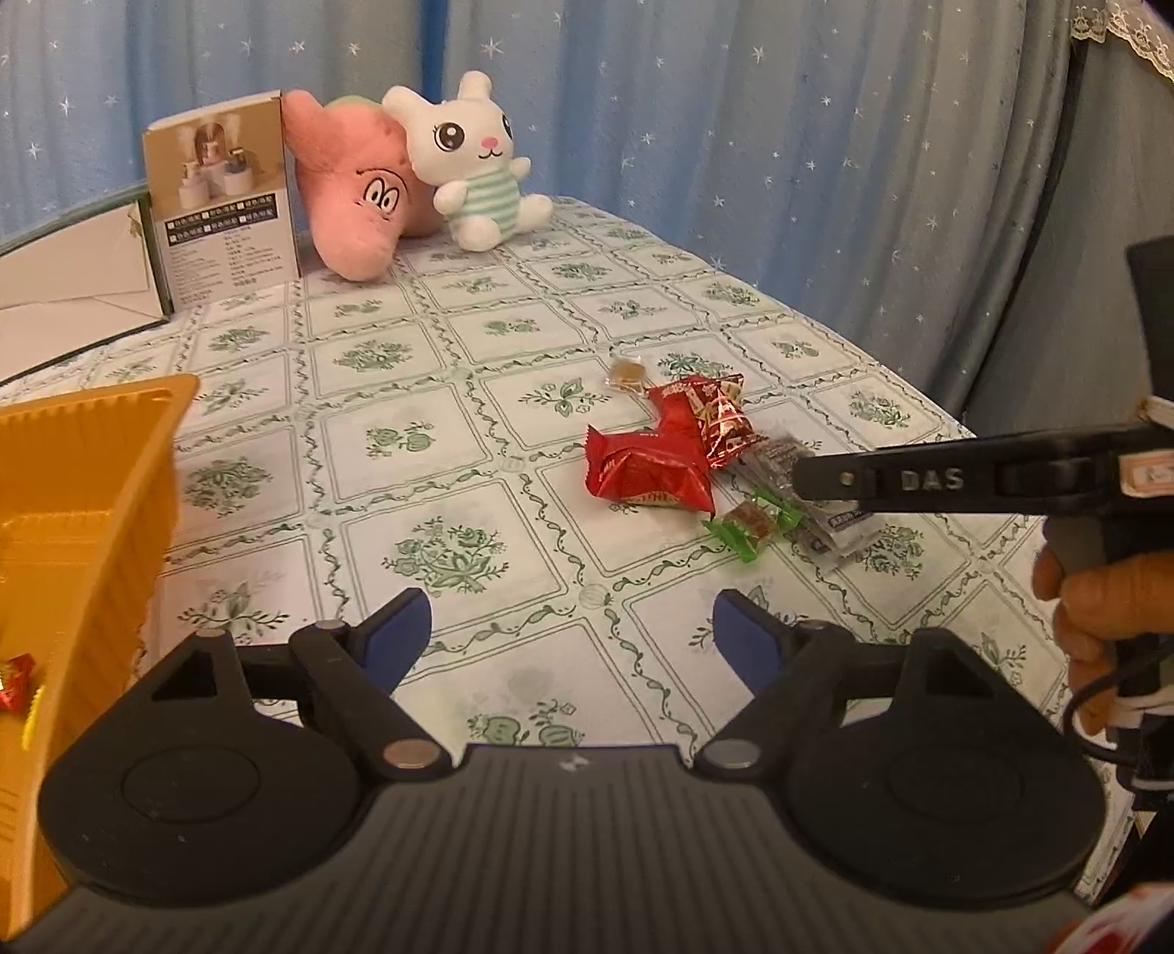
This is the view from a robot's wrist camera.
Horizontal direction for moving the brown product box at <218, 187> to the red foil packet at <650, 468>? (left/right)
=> right
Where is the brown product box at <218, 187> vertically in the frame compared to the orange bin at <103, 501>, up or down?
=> up
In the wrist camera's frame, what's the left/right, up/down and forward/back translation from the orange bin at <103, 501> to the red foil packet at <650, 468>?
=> right by 299 mm, up by 19 mm, forward by 26 mm
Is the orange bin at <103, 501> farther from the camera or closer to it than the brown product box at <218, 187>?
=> closer
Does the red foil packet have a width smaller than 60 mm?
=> yes
